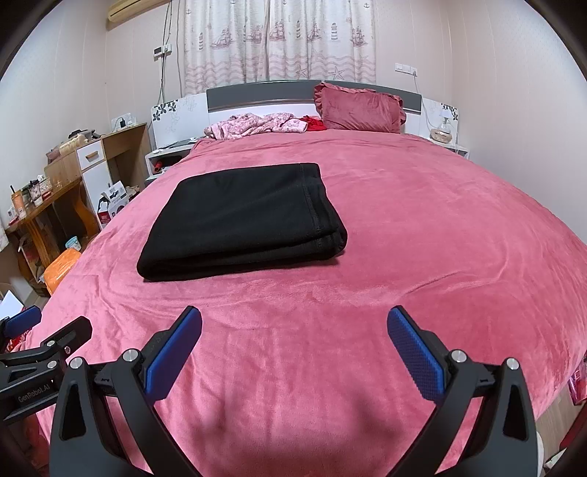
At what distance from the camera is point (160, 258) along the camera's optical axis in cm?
25.8

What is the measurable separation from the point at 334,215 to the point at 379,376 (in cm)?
20.0

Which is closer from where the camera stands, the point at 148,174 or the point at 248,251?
the point at 248,251

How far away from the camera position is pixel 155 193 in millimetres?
573

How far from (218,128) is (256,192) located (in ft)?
4.224

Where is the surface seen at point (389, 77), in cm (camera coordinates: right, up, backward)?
(83.4, 147.5, -144.1)

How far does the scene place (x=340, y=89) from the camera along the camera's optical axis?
4.619 ft

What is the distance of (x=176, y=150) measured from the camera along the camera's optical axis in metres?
1.442

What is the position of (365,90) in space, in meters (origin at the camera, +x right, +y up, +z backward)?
(0.566, 1.242, -1.419)

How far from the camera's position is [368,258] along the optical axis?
0.306m

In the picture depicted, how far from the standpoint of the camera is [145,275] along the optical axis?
269 millimetres

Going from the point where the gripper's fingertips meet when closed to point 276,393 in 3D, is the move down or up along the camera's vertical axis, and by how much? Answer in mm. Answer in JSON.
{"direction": "down", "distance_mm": 95}

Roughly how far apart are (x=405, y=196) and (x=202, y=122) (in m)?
1.720

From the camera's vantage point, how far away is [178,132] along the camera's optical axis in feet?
5.122

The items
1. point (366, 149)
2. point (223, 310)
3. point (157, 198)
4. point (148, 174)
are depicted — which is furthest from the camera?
point (148, 174)

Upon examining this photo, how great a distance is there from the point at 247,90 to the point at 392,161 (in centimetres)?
137.0

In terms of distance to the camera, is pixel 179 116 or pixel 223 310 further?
pixel 179 116

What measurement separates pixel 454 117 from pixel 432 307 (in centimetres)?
231.5

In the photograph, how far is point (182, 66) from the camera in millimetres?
1302

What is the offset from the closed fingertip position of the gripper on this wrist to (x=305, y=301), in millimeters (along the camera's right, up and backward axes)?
(12, -27, -126)

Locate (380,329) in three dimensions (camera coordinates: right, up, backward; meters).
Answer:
(0.092, -0.090, -0.219)

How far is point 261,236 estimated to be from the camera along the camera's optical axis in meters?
0.271

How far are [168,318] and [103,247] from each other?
0.308 meters

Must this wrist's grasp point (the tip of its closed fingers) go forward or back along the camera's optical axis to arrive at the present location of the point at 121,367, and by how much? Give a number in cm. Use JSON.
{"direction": "back", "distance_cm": 7.6}

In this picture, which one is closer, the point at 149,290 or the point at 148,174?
the point at 149,290

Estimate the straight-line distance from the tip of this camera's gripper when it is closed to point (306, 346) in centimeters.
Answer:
10.3

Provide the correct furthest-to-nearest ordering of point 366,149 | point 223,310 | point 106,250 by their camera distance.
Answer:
point 366,149 → point 106,250 → point 223,310
